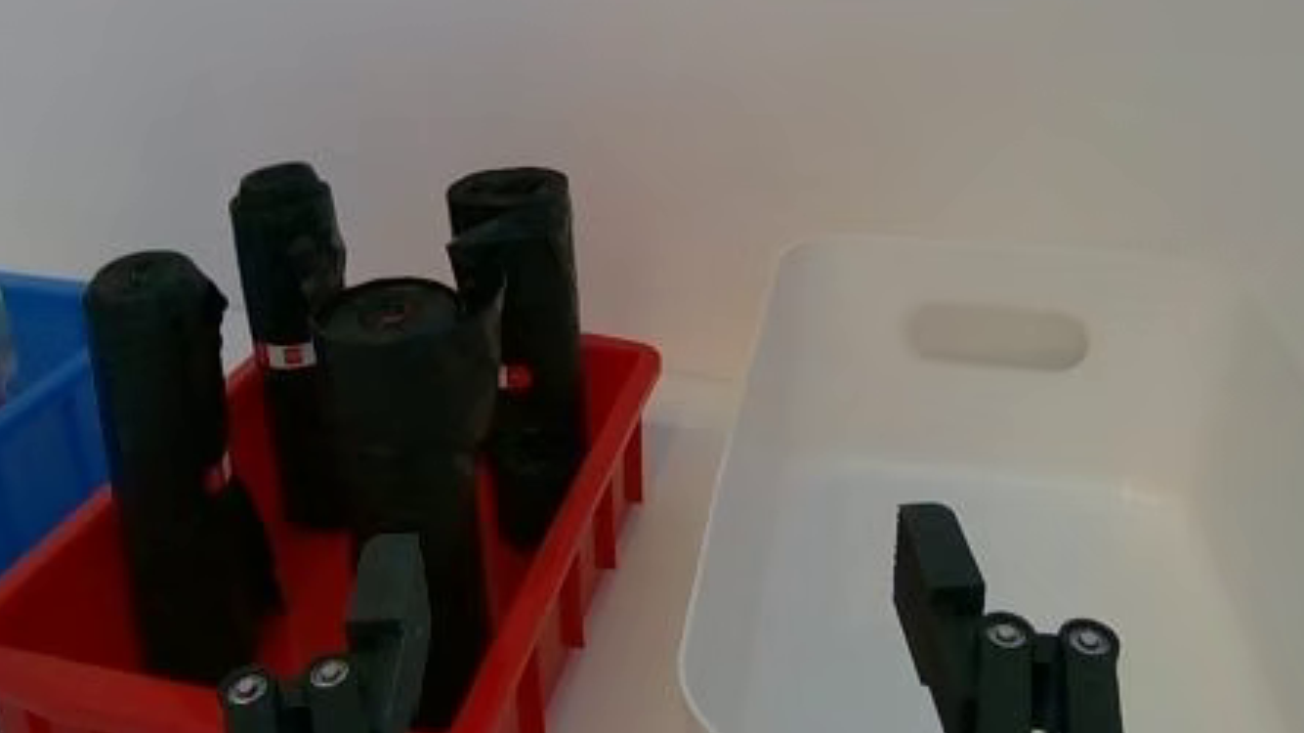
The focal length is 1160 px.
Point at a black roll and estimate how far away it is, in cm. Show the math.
Location: (200, 558)
Endpoints: (112, 479), (227, 457)
Size in the image = √((227 − 112)² + (479 − 457)²) = 117 px
Real size ≈ 3.7 cm
Depth = focal length × real size / size in the image = 1160 × 3.7 / 117 = 36.7 cm
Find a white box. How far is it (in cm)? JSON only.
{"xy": [1144, 470], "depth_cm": 51.0}
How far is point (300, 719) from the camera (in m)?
0.141
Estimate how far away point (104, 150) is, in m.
0.685
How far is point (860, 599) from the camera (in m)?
0.466
